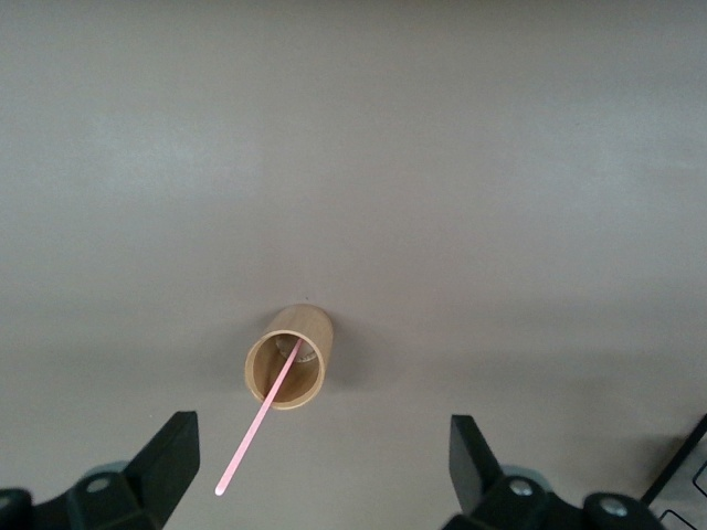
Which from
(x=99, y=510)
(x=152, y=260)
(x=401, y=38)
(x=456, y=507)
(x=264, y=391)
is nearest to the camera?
(x=99, y=510)

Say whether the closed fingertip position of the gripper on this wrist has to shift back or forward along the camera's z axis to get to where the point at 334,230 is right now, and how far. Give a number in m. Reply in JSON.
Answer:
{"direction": "forward", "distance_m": 0.355}

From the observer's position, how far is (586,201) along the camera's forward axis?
1.670 ft

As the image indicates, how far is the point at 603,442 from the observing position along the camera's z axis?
552 mm

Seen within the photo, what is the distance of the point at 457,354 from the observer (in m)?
0.54

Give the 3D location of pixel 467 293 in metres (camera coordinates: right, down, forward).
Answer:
(0.137, 0.033, 0.527)

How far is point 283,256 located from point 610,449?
49.2cm

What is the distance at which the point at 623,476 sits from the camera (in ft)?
1.83

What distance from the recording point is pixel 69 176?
51.5 centimetres

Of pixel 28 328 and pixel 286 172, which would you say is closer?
pixel 286 172

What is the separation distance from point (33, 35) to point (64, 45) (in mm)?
36

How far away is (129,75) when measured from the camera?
1.632ft

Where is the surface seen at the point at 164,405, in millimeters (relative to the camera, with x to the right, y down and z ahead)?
(-252, 182, 556)

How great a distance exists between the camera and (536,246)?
51.8 cm

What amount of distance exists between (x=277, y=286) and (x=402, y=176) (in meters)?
0.20

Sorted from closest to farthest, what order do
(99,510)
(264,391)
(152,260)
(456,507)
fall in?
(99,510) < (264,391) < (152,260) < (456,507)

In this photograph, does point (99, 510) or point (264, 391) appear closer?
point (99, 510)

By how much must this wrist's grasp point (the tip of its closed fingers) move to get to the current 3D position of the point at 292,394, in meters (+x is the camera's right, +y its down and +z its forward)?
(-0.056, 0.074, 0.283)

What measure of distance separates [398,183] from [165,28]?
32.4 cm

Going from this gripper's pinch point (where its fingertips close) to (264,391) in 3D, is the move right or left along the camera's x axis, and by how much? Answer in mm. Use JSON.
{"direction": "left", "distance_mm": 83}

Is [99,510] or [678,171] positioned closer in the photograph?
[99,510]

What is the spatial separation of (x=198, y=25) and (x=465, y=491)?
1.784ft

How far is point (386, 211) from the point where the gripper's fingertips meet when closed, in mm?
376

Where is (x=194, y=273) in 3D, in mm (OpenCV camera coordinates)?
(-200, 8, 530)

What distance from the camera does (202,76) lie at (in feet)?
1.63

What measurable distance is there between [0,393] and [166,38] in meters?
0.50

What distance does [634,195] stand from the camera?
507 millimetres
